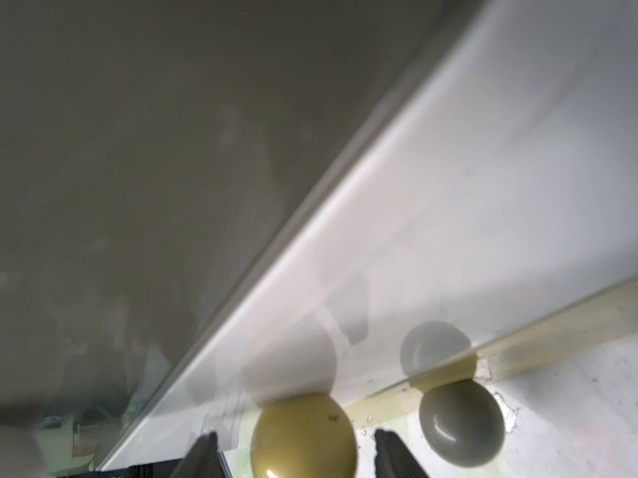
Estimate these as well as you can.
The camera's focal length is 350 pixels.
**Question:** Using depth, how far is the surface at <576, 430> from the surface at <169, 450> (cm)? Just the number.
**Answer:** 14.7

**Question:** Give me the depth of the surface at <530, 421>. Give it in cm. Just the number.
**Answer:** 15.0

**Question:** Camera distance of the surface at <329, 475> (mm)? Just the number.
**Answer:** 82

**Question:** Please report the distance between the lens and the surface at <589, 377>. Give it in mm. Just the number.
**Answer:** 137

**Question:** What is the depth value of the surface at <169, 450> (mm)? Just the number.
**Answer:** 118

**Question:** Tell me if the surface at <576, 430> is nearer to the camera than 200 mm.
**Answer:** Yes.

